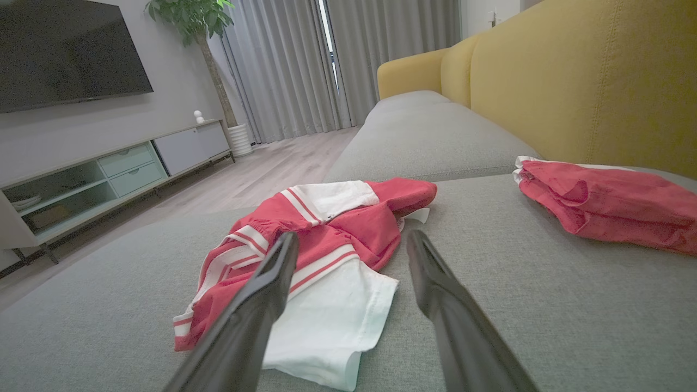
Give the 3D distance separating the garment @ column 322, row 244 and the surface at column 280, row 259. Reply in plain English.
Answer: From the garment @ column 322, row 244 to the surface at column 280, row 259 it is 6.9 in.
Depth to the garment @ column 322, row 244, please. Reply in plain English.
Answer: The garment @ column 322, row 244 has a depth from the camera of 10.4 in.
Can you measure the surface at column 186, row 45 to the surface at column 586, row 159? Reply in plain English.
Answer: As the crow flies, the surface at column 186, row 45 to the surface at column 586, row 159 is 150.2 in.
